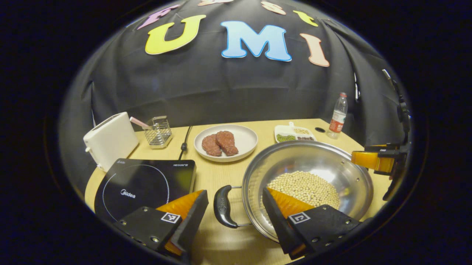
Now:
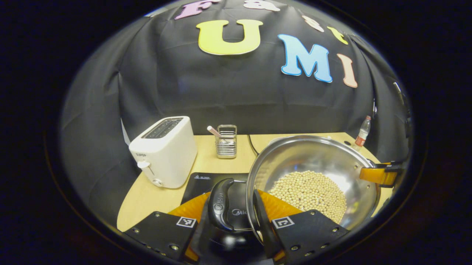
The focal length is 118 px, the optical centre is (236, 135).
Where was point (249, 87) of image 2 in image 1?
[186, 77]
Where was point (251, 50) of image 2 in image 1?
[187, 42]
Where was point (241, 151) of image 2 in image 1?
[174, 142]
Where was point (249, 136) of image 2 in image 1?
[191, 127]
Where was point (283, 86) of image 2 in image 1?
[226, 71]
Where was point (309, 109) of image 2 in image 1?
[262, 92]
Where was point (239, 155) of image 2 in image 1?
[171, 145]
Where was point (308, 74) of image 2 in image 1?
[256, 54]
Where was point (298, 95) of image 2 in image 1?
[244, 78]
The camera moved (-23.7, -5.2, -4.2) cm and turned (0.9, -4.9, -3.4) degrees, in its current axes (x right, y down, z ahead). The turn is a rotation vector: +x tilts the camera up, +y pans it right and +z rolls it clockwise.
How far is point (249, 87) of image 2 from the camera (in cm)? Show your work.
In image 1: (186, 77)
Lens distortion: too large to triangulate
Estimated depth: about 51.5 cm
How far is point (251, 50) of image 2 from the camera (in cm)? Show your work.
In image 1: (187, 42)
Lens distortion: too large to triangulate
Estimated depth: about 41.4 cm
